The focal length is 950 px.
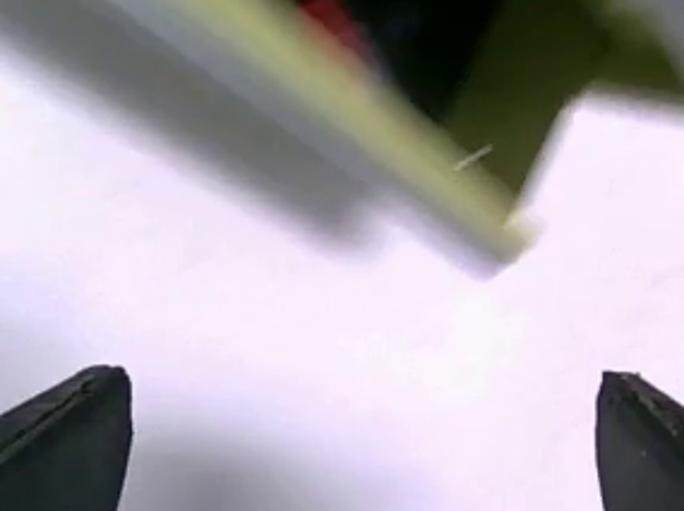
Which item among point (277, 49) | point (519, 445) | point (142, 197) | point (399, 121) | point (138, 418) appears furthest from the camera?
point (519, 445)

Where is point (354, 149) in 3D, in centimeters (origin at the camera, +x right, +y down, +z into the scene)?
(0.4, -3.0, 27.1)

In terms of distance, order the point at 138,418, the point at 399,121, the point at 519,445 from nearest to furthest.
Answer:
the point at 399,121 → the point at 138,418 → the point at 519,445

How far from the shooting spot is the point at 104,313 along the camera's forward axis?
12.58 inches

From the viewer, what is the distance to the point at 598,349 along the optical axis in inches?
22.98

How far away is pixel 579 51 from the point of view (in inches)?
14.06

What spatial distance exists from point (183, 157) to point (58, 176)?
1.81 inches

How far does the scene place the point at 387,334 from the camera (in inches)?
16.93

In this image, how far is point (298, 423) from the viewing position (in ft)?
1.32

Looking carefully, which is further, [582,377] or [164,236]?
[582,377]

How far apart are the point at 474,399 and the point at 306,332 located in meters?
0.14

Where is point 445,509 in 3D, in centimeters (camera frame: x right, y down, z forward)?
(5.6, 13.8, 50.4)

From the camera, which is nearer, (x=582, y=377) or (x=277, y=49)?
(x=277, y=49)

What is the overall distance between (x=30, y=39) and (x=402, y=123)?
0.11m

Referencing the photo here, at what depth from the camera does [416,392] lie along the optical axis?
457 millimetres

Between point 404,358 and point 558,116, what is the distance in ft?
0.48

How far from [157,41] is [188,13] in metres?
0.09

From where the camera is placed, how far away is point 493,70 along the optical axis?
1.239 feet

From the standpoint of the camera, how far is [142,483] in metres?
0.35

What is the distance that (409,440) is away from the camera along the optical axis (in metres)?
0.46

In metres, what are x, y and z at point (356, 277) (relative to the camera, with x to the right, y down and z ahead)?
(0.007, 0.010, 0.405)

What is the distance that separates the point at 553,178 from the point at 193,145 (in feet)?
0.77

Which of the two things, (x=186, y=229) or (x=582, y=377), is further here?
(x=582, y=377)
